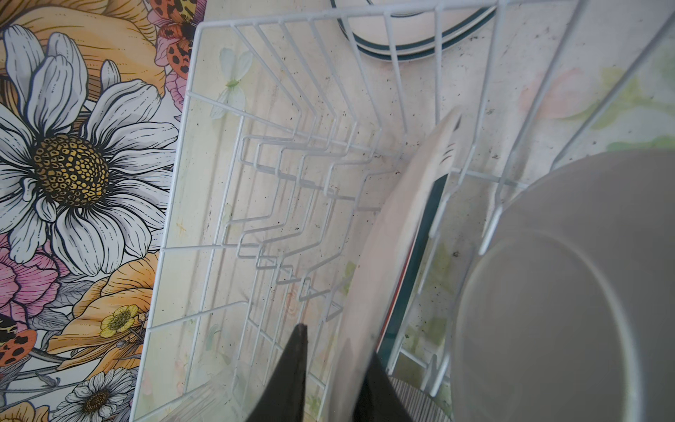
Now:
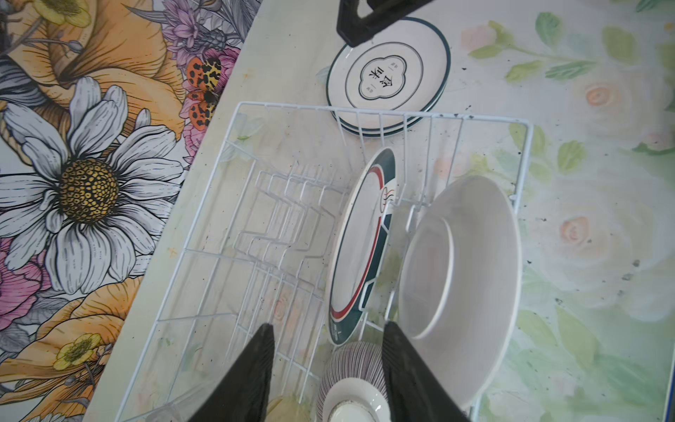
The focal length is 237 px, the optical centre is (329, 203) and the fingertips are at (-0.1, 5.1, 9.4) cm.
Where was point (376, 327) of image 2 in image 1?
[413, 359]
